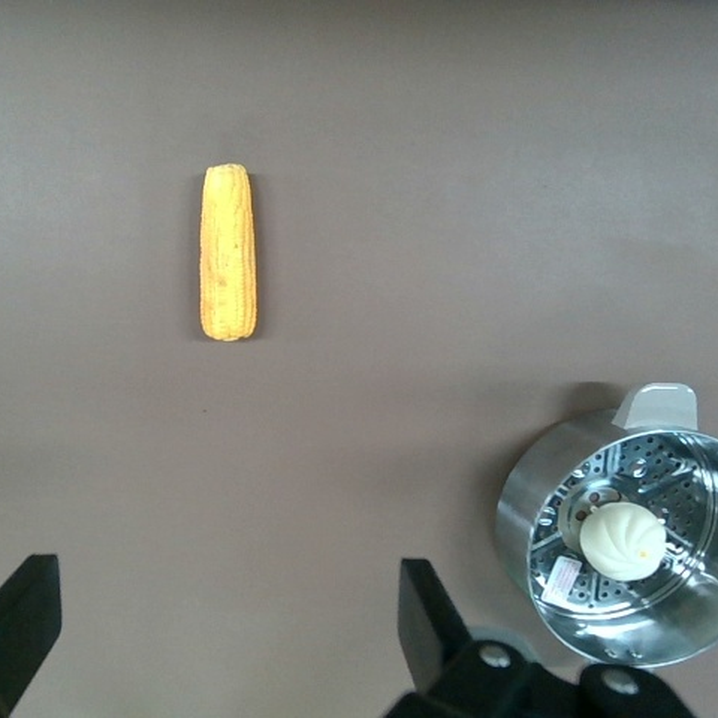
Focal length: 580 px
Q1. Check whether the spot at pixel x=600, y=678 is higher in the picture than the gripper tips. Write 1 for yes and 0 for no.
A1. 0

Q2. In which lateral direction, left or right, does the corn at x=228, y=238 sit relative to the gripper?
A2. left

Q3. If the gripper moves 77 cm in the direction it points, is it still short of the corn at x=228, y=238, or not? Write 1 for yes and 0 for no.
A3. 0

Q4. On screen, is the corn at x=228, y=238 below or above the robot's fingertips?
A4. above

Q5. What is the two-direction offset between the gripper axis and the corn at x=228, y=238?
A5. left by 2.5 cm / up by 12.6 cm

